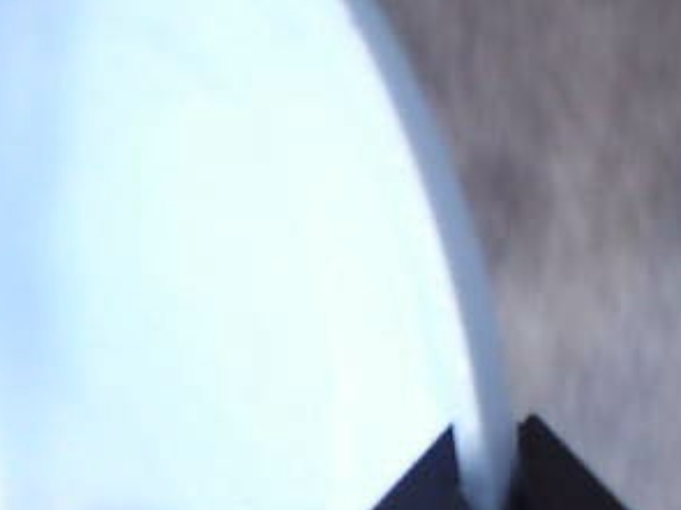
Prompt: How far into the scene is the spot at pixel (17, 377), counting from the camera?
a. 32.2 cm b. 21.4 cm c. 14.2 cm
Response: b. 21.4 cm

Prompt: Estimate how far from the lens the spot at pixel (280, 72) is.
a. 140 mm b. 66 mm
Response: a. 140 mm

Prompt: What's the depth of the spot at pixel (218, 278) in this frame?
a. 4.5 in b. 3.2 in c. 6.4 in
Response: c. 6.4 in

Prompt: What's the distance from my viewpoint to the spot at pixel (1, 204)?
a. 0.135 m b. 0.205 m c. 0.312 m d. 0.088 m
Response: b. 0.205 m

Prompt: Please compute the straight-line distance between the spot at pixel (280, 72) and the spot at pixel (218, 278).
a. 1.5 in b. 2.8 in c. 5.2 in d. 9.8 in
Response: a. 1.5 in

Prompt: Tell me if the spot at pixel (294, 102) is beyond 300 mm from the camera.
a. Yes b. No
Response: b. No

